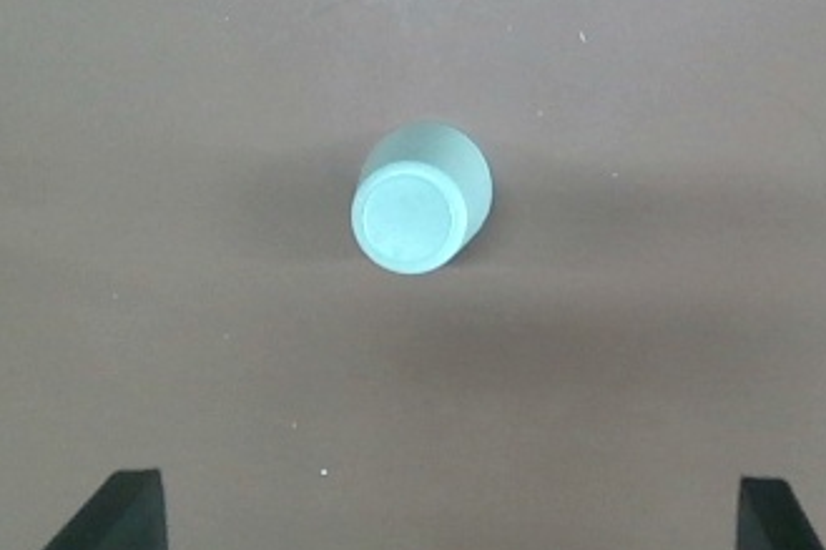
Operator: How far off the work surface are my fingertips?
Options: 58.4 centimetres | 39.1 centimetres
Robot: 39.1 centimetres
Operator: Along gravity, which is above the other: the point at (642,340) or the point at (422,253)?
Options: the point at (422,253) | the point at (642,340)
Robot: the point at (422,253)
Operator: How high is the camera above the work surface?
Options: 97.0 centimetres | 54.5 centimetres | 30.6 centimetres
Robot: 54.5 centimetres
